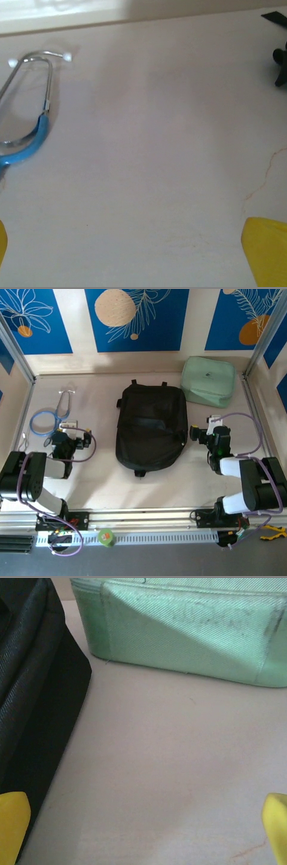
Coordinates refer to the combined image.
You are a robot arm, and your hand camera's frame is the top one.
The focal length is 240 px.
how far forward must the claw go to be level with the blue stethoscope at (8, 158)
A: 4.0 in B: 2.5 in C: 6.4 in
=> A
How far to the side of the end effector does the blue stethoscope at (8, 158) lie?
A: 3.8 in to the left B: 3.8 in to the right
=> A
